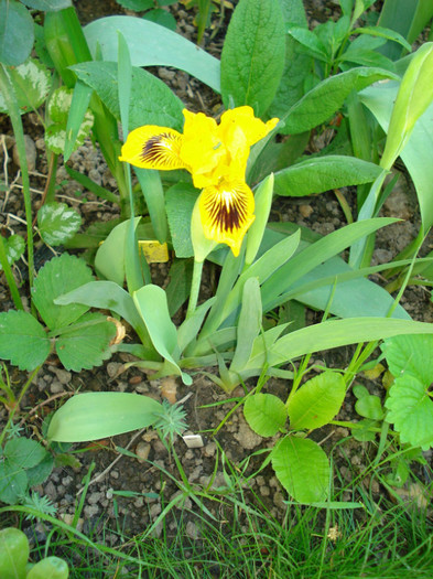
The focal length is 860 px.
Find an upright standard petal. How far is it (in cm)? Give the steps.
Pixel: (202, 149)
Endpoints: (196, 113), (207, 185)
Span in the image = sqrt((207 - 196)^2 + (185 - 113)^2) = 73 px
Physical span ≈ 3.5 cm
Depth = focal length * physical span / span in the image = 860 * 3.5 / 73 = 41.2 cm
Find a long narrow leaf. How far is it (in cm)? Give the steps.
Pixel: (152, 46)
Endpoints: (87, 24), (219, 68)
Span in the image = sqrt((219 - 87)^2 + (68 - 24)^2) = 139 px
Physical span ≈ 8.6 cm
Depth = focal length * physical span / span in the image = 860 * 8.6 / 139 = 53.2 cm
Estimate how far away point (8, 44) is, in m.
0.465
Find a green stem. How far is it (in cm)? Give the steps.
Pixel: (195, 287)
Endpoints: (188, 317), (198, 261)
Span in the image = sqrt((198 - 188)^2 + (317 - 261)^2) = 57 px
Physical span ≈ 3.1 cm
Depth = focal length * physical span / span in the image = 860 * 3.1 / 57 = 46.8 cm
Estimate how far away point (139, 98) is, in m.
0.488
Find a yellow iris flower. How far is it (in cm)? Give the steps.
Pixel: (207, 164)
Endpoints: (154, 125), (253, 220)
Span in the image = sqrt((253 - 154)^2 + (220 - 125)^2) = 137 px
Physical span ≈ 6.5 cm
Depth = focal length * physical span / span in the image = 860 * 6.5 / 137 = 40.8 cm
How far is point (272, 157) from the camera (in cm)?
59.6
